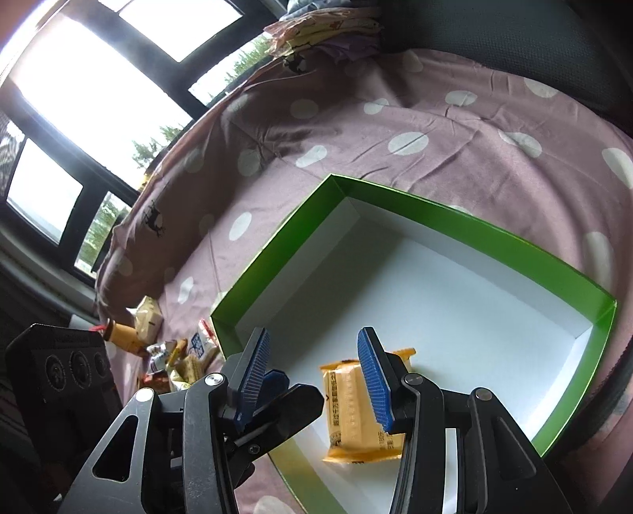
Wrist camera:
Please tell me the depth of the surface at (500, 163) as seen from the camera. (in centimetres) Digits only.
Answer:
21.5
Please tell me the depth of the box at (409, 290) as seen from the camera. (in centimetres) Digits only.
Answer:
21.3
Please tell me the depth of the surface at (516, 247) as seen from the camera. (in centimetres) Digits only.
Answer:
11.1
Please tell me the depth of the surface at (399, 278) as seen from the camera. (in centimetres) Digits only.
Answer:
22.5
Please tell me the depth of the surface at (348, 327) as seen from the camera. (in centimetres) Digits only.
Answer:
23.1
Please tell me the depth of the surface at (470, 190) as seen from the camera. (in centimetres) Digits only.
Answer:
22.6
